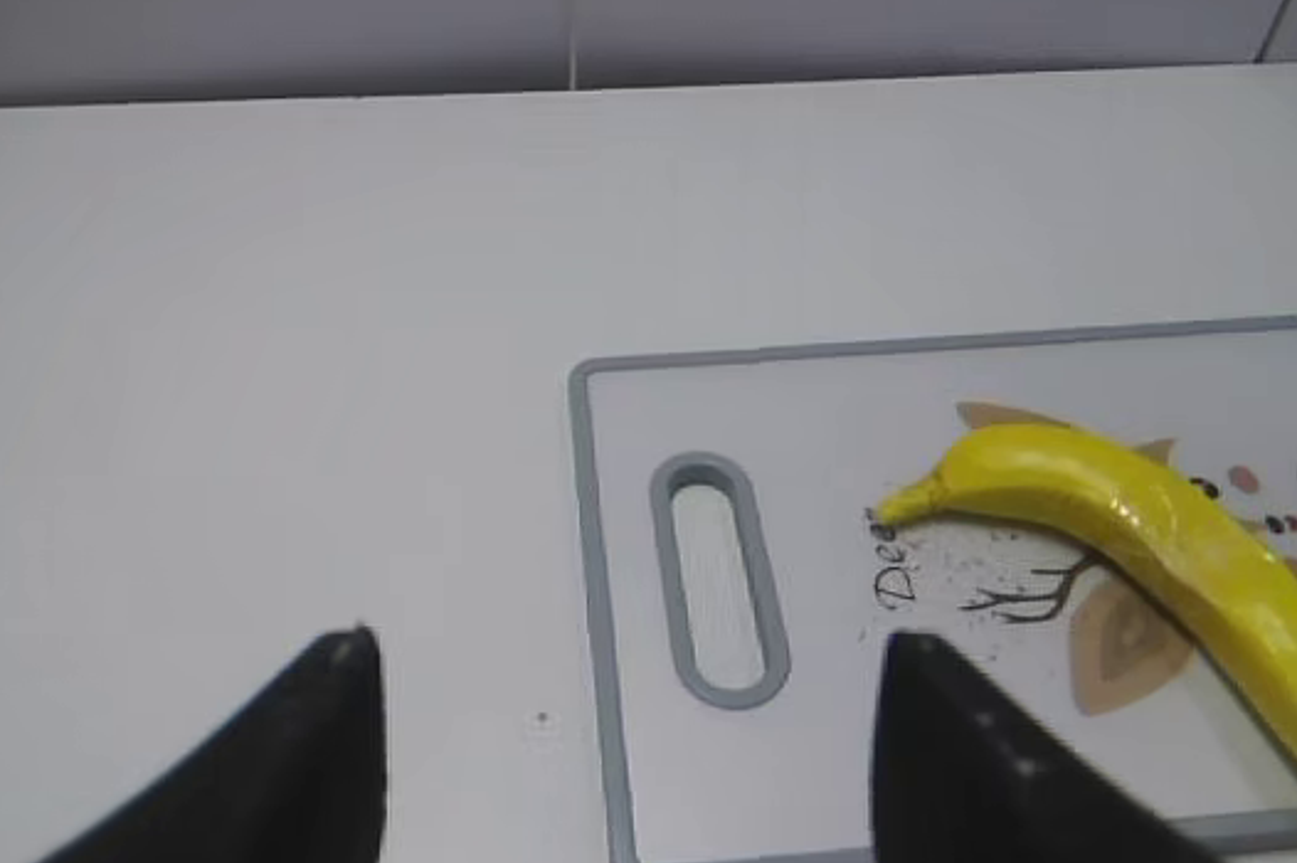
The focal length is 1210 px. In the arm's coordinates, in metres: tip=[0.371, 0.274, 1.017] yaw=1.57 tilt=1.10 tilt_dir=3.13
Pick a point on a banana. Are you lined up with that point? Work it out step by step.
Banana: pixel (1063, 479)
Going straight down, the gripper lands: below the picture
Error right in the picture ≈ 0.165 m
Error up in the picture ≈ 0.218 m
Picture right, in the arm's axes = (cos(yaw), sin(yaw)) = (cos(1.57), sin(1.57)) = (0.001, 1.000)
Picture up, in the arm's axes = (-sin(yaw), cos(yaw)) = (-1.000, 0.001)
Move = error right × picture right + error up × picture up = 0.165 × (0.001, 1.000) + 0.218 × (-1.000, 0.001) = (-0.218, 0.165) m
Goal = tip + move = (0.371, 0.274) + (-0.218, 0.165) = (0.153, 0.439) m
Distance to move = √((-0.218)² + 0.165²) = 0.273 m
Lined up (within 0.02 m)? 0.273 ≥ 0.02, so no
